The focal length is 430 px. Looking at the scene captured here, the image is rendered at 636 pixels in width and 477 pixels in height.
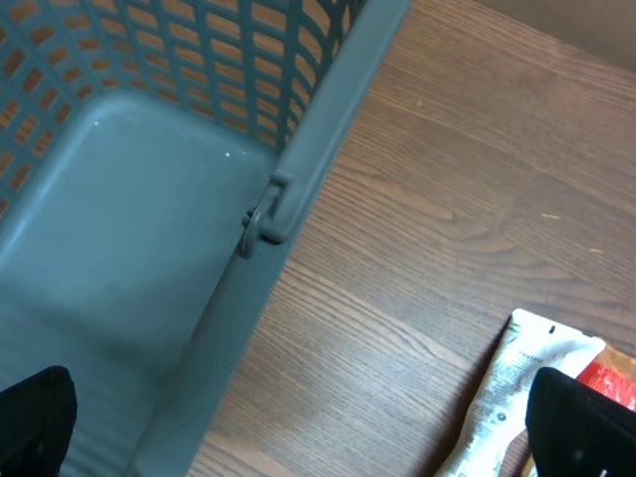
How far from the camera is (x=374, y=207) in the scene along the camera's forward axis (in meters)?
0.439

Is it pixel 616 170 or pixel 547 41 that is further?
pixel 547 41

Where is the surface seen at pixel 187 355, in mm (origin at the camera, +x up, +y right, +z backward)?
(-36, -40, -129)

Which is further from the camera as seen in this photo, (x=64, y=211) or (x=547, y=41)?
(x=547, y=41)

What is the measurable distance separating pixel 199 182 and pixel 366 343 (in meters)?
0.219

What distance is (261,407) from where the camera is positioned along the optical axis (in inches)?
15.02

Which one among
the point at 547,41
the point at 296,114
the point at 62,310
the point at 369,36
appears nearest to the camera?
the point at 369,36

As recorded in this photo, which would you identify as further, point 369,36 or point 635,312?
point 635,312

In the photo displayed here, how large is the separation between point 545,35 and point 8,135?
0.567m

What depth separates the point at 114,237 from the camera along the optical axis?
0.389 m

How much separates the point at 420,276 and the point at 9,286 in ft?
1.243

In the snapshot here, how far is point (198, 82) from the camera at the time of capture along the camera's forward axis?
0.367 m

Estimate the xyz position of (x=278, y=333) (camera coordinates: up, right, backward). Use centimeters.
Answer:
(-8.8, -3.7, -40.0)

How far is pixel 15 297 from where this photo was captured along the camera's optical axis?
0.367 metres

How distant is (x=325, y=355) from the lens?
397 millimetres

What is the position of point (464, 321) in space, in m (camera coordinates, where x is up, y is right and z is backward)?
(-0.078, 0.138, -0.413)

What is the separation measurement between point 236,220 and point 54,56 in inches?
8.15

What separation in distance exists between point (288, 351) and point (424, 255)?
0.162 metres

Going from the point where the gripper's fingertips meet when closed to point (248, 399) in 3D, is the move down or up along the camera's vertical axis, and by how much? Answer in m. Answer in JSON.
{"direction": "down", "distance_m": 0.110}

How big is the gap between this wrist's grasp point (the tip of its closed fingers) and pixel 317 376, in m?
0.310

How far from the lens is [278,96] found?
33.4 cm

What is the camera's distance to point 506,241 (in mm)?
437

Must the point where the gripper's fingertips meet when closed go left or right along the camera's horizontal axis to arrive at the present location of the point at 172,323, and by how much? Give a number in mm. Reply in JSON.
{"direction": "left", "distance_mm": 122}

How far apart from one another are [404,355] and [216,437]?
0.184 m

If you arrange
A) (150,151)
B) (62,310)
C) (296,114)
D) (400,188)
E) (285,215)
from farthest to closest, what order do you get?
1. (400,188)
2. (150,151)
3. (62,310)
4. (296,114)
5. (285,215)

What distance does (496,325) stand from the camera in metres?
0.414

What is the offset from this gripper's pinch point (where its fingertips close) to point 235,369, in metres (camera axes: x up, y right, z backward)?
(-0.006, -0.020, -0.035)
